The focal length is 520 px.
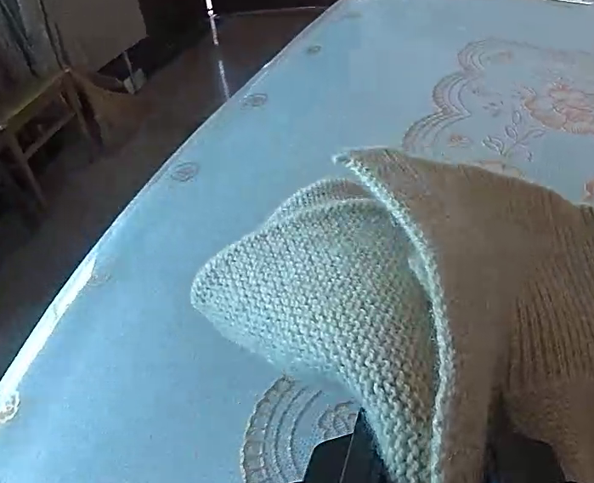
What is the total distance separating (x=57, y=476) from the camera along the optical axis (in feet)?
0.821

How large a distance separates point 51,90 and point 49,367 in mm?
2008

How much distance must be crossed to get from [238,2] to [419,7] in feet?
9.604

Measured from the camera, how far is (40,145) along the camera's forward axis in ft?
6.669

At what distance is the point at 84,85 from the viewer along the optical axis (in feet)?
7.132

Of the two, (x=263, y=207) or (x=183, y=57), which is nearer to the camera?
(x=263, y=207)

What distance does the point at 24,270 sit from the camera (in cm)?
176.4

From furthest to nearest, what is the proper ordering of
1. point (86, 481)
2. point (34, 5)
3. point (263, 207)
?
point (34, 5) > point (263, 207) > point (86, 481)

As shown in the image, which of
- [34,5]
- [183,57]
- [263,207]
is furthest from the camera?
[183,57]

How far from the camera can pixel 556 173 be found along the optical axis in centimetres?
32.0

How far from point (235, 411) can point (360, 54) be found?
0.349 m

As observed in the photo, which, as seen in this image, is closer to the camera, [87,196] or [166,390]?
[166,390]

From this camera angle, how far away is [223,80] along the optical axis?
2573 mm

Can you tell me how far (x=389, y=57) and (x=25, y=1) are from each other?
2188 mm

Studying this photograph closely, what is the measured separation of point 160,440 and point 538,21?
51.4 cm

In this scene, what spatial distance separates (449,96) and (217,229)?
0.209 m

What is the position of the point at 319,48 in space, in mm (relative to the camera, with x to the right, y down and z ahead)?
(15, -190, 497)

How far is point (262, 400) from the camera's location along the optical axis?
0.850 feet

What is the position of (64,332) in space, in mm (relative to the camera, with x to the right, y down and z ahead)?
(-161, 58, 328)

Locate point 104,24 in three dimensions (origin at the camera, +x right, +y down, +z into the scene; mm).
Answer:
(-1077, -1122, 2489)

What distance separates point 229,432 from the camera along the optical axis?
0.825 feet

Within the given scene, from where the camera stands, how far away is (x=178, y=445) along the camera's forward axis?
9.93 inches

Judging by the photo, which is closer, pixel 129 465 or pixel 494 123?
pixel 129 465
